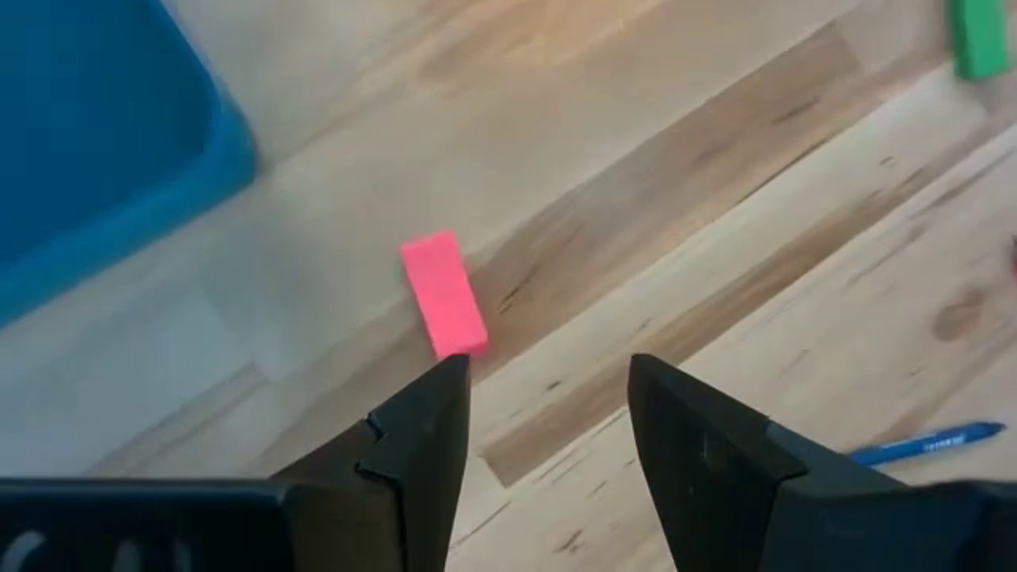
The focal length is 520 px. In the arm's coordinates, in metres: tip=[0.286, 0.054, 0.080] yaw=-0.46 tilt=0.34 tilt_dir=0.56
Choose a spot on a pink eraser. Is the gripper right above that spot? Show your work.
Pink eraser: pixel (442, 293)
Going straight down, the gripper lands at: (493, 324)
Gap right in the picture ~ -0.020 m
Gap up in the picture ~ 0.013 m
Picture right, in the arm's axes = (cos(yaw), sin(yaw)) = (cos(-0.46), sin(-0.46)) = (0.896, -0.444)
Picture up, in the arm's axes = (-sin(yaw), cos(yaw)) = (0.444, 0.896)
Move = gap right * picture right + gap up * picture up = -0.020 * (0.896, -0.444) + 0.013 * (0.444, 0.896) = (-0.012, 0.021) m
Goal = tip + move = (0.286, 0.054) + (-0.012, 0.021) = (0.274, 0.075) m
Length of the move = sqrt((-0.012)**2 + 0.021**2) = 0.024 m
Lined up (within 0.02 m)? 0.024 >= 0.02, so no
